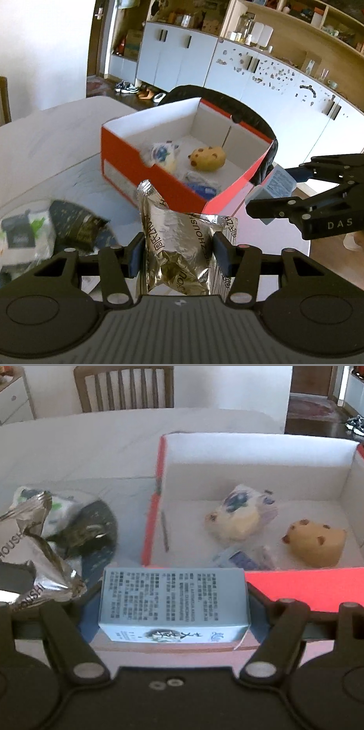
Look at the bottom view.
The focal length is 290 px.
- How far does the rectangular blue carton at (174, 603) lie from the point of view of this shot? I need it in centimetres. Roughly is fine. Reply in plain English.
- I'd say 11 cm.
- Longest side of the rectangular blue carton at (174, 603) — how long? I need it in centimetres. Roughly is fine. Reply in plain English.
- I'd guess 6 cm.
